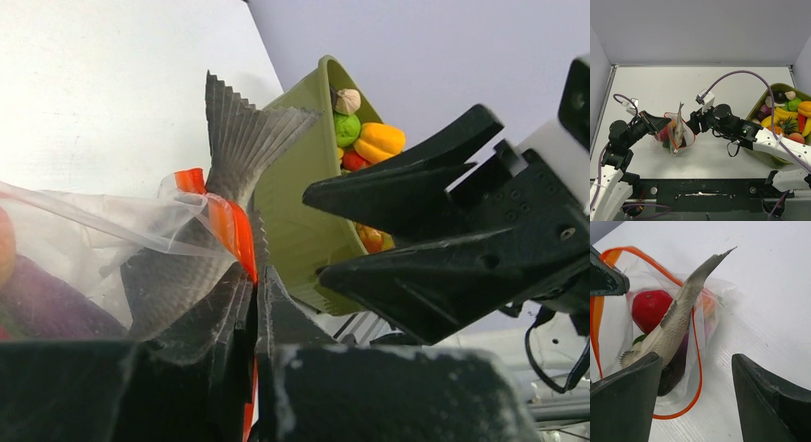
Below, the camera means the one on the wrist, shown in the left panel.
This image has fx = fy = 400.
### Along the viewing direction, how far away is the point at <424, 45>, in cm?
78.2cm

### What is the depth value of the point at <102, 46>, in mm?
460mm

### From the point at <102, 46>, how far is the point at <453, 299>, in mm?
469mm

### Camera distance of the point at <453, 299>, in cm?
20.8cm

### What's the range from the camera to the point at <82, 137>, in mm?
392mm

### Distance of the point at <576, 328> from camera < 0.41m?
yes

